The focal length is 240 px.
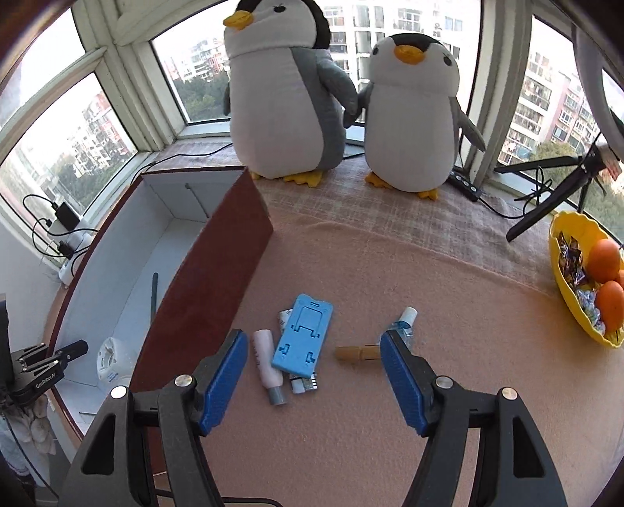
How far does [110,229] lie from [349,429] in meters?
0.355

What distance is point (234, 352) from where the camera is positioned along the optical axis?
3.79 inches

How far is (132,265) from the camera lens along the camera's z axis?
27.5cm

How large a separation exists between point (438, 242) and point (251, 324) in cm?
23.3

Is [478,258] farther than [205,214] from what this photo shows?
No

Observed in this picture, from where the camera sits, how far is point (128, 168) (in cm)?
45.3

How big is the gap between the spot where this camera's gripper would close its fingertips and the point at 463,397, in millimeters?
85

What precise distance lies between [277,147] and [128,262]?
26.4cm

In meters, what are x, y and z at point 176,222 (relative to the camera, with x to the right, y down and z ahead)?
(-0.215, -0.075, 0.330)

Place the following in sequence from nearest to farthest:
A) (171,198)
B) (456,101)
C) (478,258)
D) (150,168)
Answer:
(456,101)
(478,258)
(171,198)
(150,168)

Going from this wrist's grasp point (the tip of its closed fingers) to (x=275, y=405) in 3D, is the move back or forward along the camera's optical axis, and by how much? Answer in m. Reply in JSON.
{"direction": "forward", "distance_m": 0.058}

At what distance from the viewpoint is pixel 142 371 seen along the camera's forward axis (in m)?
0.128

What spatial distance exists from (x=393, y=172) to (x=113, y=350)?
40.0 centimetres

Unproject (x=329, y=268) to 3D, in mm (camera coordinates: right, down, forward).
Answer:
(17, -2, 260)

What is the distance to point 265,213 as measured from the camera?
262mm

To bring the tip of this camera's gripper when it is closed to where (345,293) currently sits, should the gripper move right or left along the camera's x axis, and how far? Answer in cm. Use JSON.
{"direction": "right", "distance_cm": 3.2}

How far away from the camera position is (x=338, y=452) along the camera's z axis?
0.169 metres

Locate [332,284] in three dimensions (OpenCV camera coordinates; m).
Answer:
(0.020, 0.014, 0.251)

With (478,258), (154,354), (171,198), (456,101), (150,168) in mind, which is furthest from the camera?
(150,168)

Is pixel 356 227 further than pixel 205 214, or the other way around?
pixel 205 214

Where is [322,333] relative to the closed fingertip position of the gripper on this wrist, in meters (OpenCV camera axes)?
(0.007, 0.021, 0.088)

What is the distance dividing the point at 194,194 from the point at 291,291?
0.176 metres

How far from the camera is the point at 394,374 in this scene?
0.292ft

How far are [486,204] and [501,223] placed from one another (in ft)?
0.120

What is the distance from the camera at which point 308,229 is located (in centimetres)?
28.9

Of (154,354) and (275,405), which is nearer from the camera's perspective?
(154,354)

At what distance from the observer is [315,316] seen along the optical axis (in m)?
0.226
